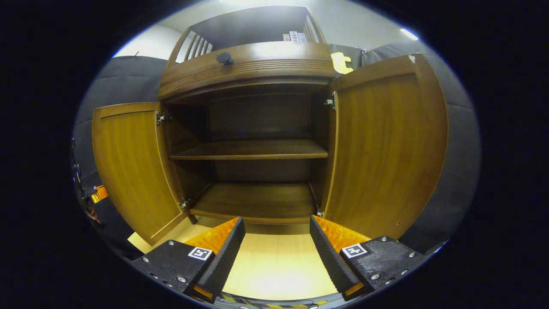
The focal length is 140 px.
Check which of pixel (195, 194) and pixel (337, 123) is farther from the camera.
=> pixel (195, 194)
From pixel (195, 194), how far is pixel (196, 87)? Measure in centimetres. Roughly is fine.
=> 52
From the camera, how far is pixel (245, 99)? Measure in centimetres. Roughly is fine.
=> 60
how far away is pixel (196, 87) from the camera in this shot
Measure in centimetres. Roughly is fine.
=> 30
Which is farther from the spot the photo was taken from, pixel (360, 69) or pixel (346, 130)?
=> pixel (346, 130)
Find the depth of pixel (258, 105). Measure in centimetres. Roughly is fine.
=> 61
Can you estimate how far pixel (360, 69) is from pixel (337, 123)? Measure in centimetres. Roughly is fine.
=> 16
